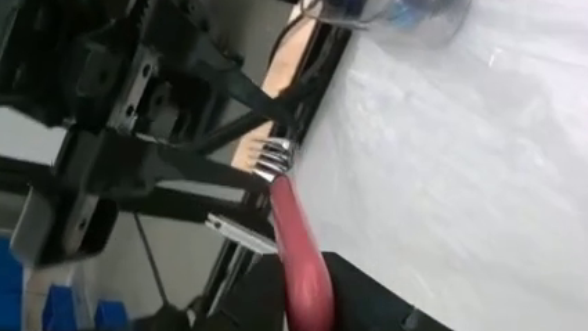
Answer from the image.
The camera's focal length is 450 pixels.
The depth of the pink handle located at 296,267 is 90 mm.
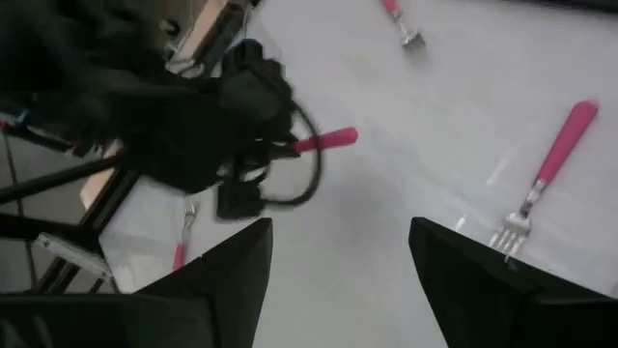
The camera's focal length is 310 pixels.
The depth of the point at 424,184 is 368 mm.
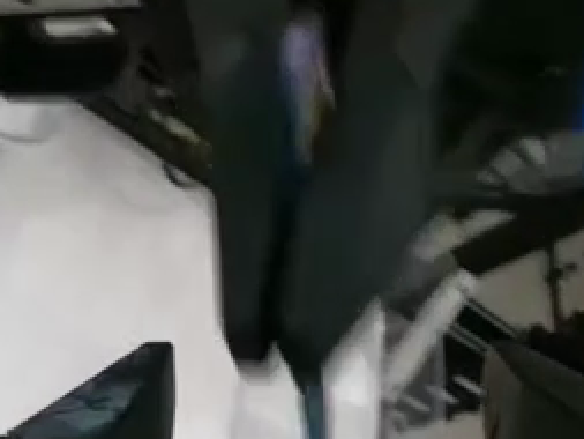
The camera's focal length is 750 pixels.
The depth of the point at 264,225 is 89 mm.
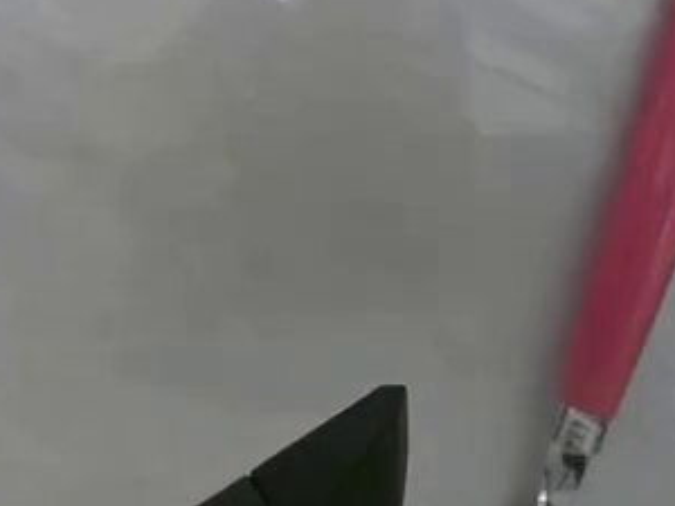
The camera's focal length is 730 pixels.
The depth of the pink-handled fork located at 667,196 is 126 mm.
